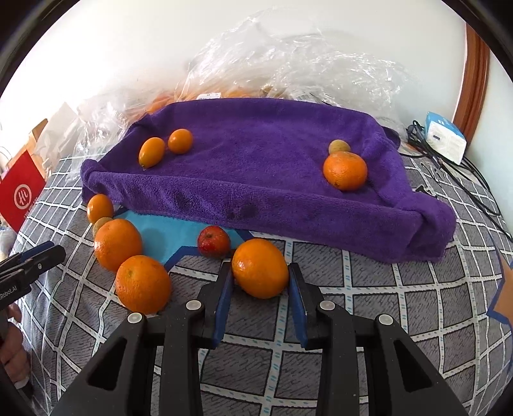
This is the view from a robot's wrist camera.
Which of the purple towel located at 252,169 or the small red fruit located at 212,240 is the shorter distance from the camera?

The small red fruit

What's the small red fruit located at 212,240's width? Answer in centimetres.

2.2 cm

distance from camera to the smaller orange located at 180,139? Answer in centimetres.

20.5 cm

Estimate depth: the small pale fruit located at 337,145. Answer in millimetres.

190 mm

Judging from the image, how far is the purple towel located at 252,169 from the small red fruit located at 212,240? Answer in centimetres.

9.4 cm

